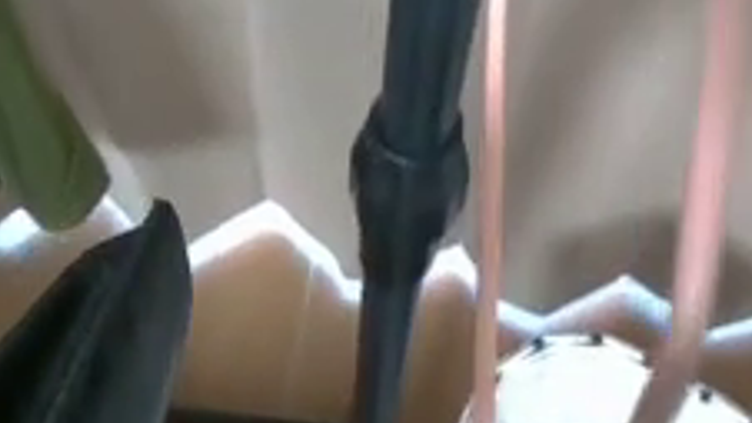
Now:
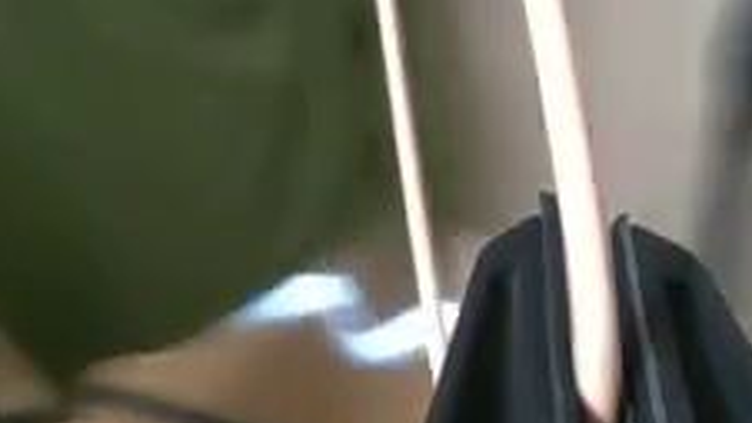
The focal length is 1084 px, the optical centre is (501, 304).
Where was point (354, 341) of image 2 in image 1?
out of view
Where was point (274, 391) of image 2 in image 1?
out of view
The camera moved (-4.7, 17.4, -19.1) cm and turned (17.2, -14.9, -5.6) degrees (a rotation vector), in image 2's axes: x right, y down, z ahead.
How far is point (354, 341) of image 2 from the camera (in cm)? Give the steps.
In image 1: out of view, so can't triangulate
Estimated depth ~ 127.0 cm
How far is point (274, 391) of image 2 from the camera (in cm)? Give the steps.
In image 1: out of view, so can't triangulate
Estimated depth ~ 124.0 cm
